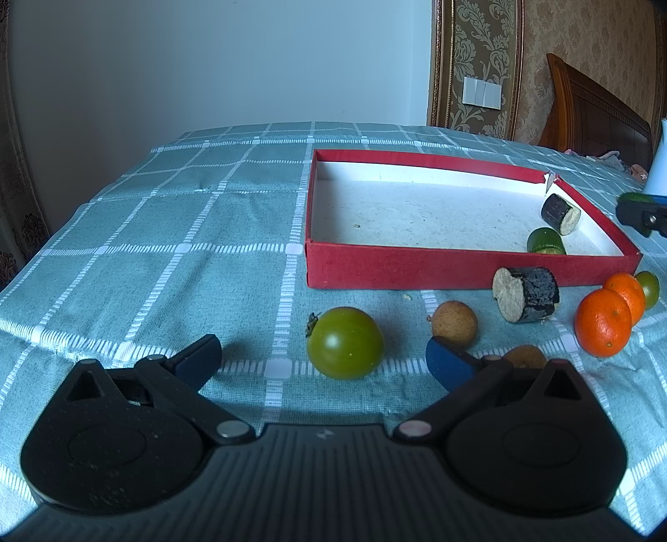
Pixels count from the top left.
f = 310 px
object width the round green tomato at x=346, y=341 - 1.3 inches
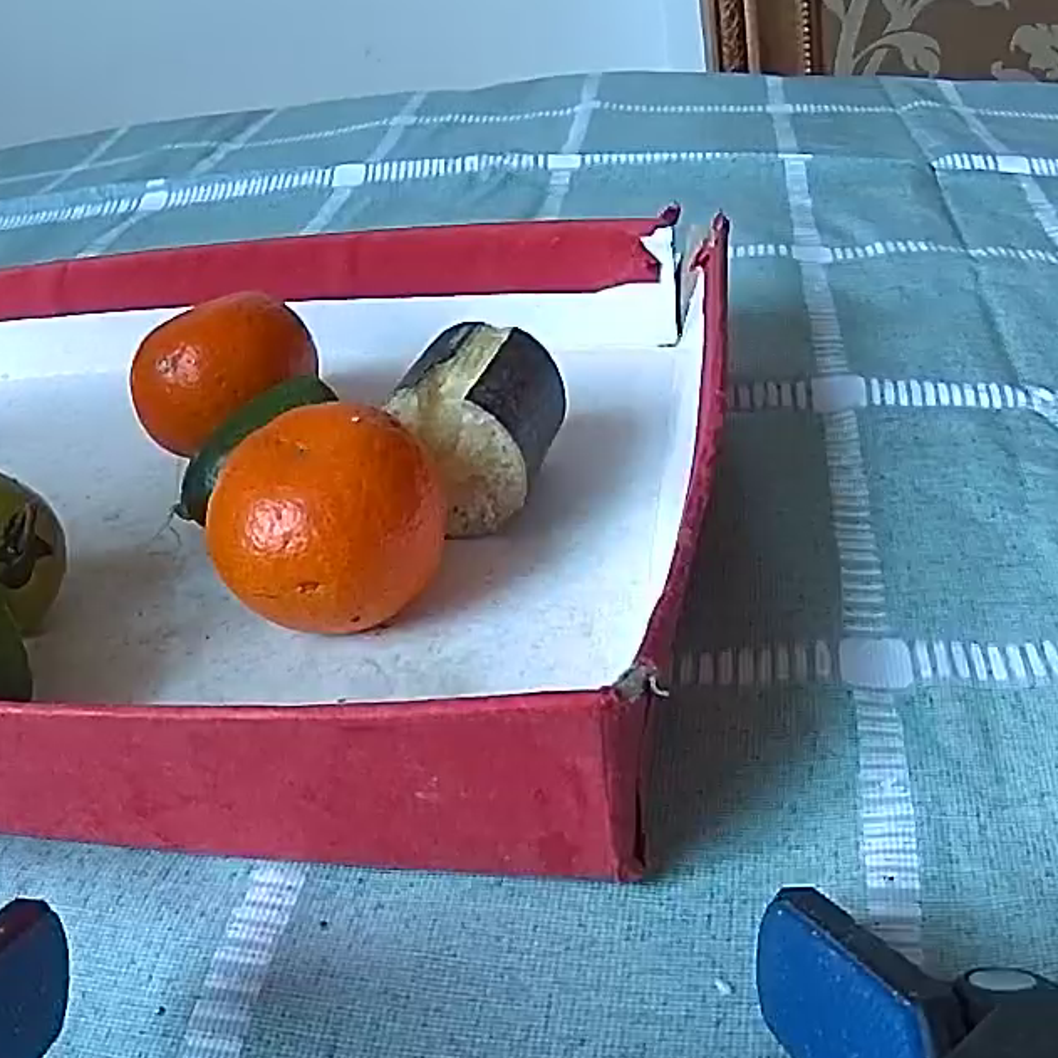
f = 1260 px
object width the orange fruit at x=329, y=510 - 1.7 inches
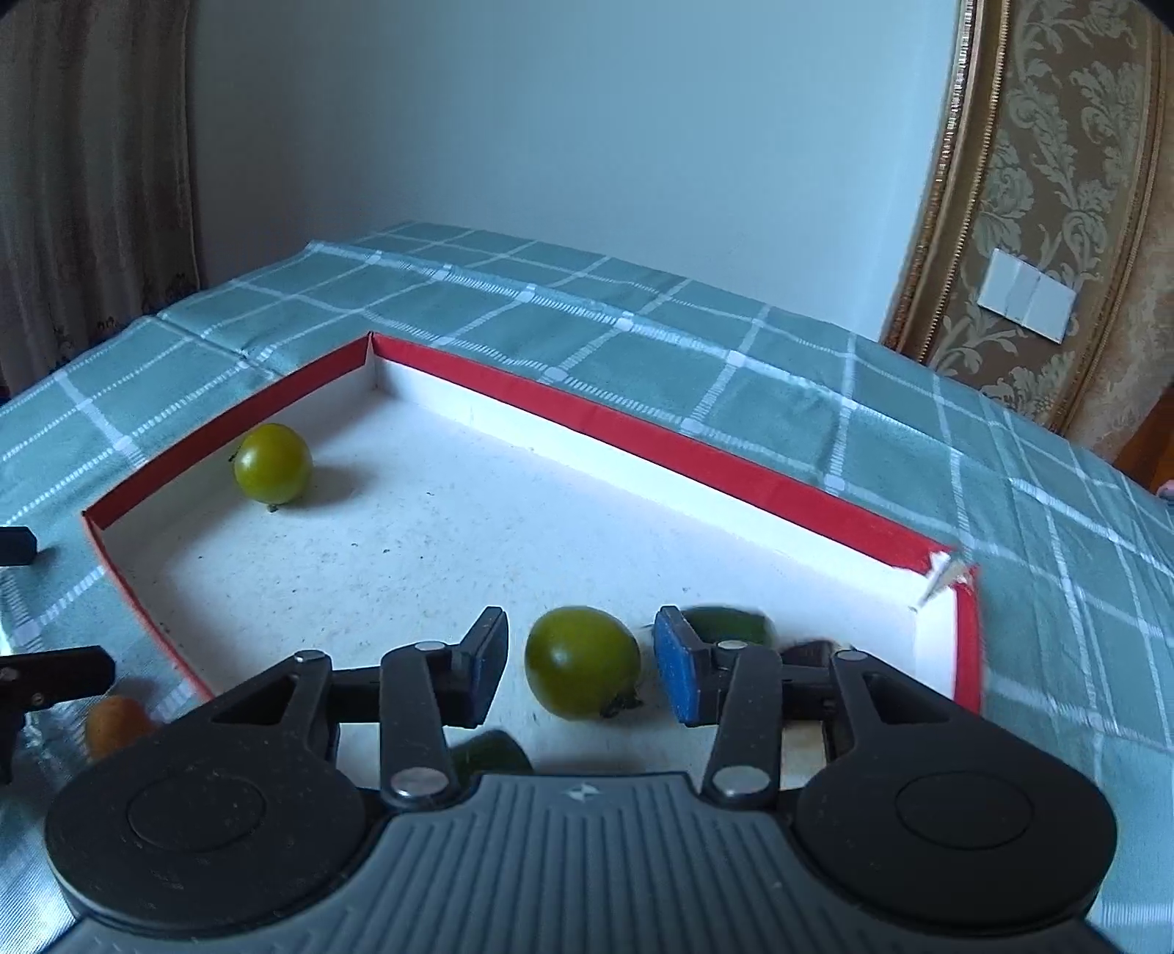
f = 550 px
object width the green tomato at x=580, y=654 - 1.3 inches
